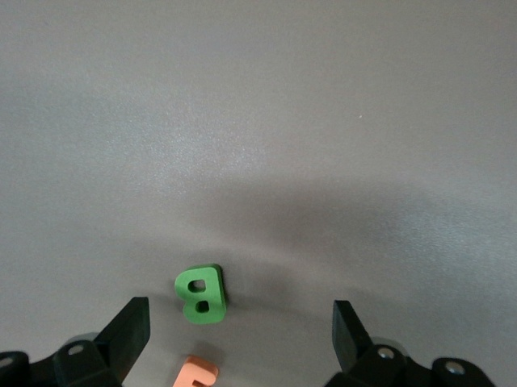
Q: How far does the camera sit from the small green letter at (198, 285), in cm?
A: 17.8 cm
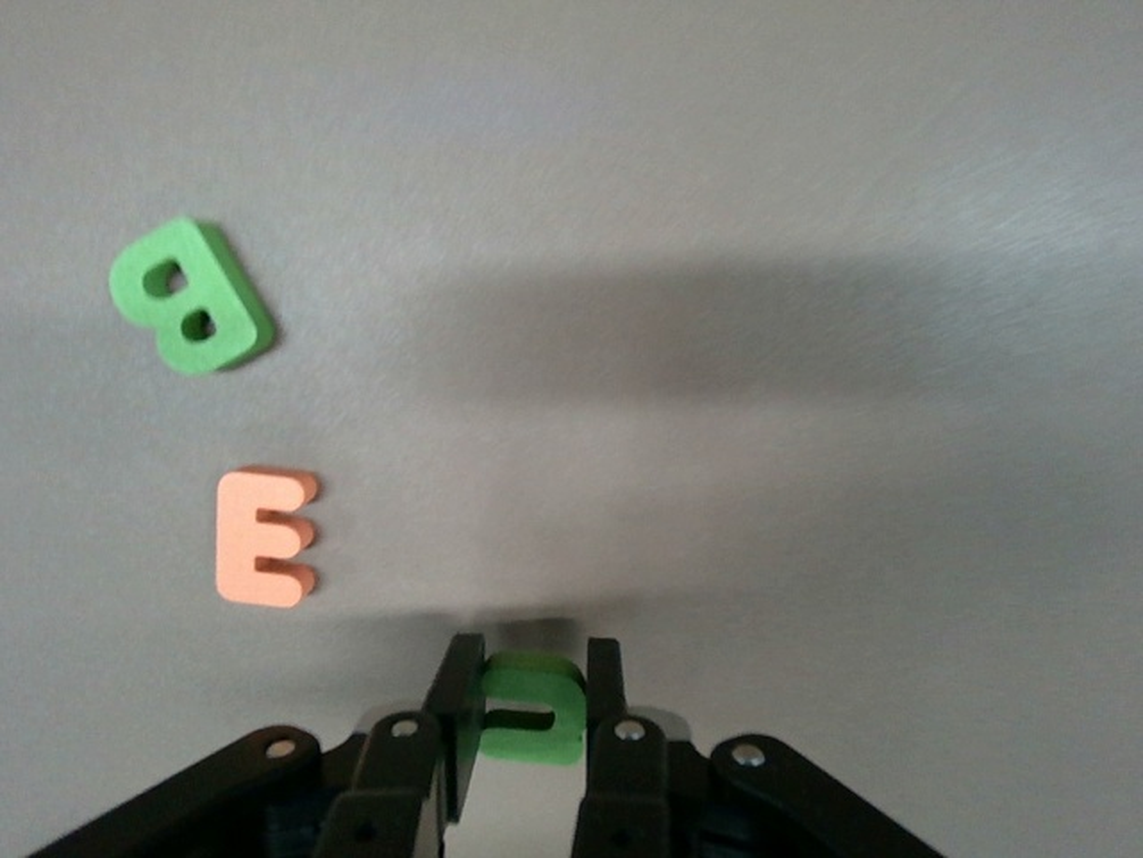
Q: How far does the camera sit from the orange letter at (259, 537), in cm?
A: 15.8 cm
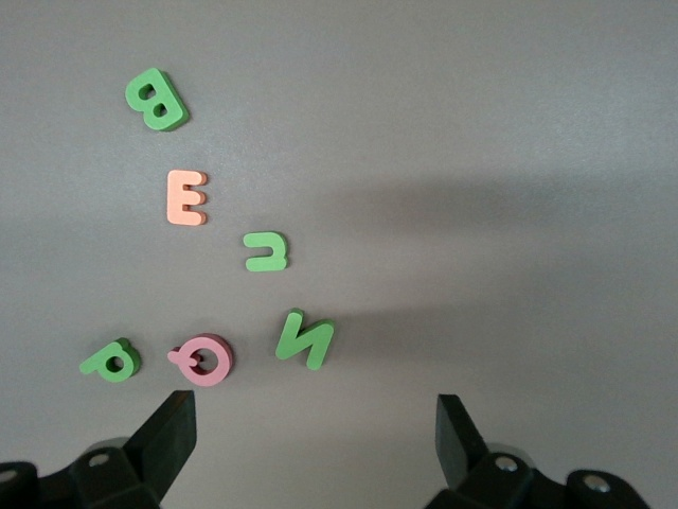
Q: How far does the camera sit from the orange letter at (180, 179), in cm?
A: 23.5 cm
